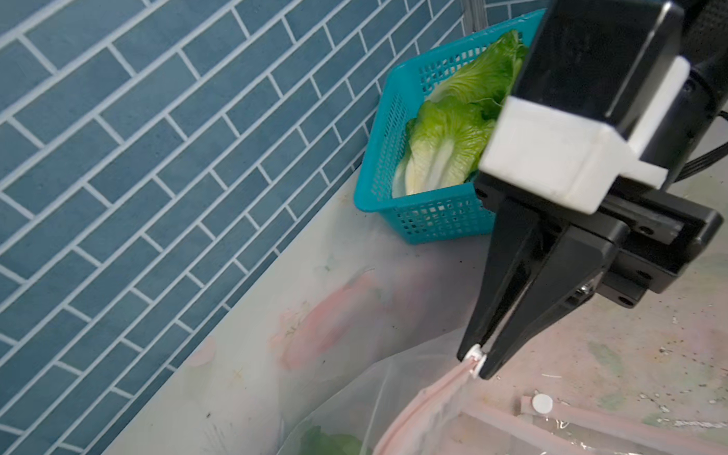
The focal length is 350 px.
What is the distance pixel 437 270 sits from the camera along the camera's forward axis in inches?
17.48

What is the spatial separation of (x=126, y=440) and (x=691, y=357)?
2.198 ft

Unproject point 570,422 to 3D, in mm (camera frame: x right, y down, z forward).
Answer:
(178, 157, 278)

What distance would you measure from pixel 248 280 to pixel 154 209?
0.17 metres

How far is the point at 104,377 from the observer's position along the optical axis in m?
0.46

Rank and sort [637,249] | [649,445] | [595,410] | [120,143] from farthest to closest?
1. [120,143]
2. [595,410]
3. [649,445]
4. [637,249]

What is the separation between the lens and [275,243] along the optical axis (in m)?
0.61

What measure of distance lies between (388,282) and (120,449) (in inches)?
17.15

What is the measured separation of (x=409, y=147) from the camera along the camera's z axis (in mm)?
511

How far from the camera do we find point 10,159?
14.58 inches

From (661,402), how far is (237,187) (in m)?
0.55

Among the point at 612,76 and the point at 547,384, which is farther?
the point at 547,384

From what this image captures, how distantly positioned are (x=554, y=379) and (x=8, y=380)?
1.936ft

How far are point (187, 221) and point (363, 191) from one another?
9.99 inches

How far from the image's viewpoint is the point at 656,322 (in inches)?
12.10

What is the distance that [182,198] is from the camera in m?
0.49

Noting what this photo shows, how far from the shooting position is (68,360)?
0.42 m

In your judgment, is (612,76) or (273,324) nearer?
(612,76)

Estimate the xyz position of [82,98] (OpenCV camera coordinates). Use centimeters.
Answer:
(-30.1, -12.6, 40.3)

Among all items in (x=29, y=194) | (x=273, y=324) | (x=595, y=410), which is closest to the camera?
(x=595, y=410)

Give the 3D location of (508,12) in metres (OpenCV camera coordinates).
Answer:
(0.296, -0.403, 0.772)

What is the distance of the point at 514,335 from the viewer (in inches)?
6.07

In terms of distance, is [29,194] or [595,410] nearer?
[595,410]
